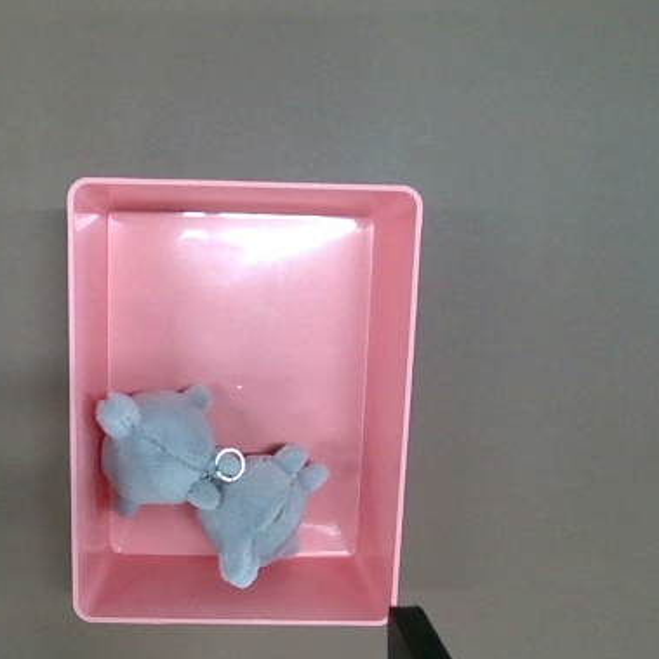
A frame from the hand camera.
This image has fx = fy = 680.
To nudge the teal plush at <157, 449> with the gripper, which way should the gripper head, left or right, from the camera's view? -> left
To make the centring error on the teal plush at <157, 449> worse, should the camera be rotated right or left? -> right
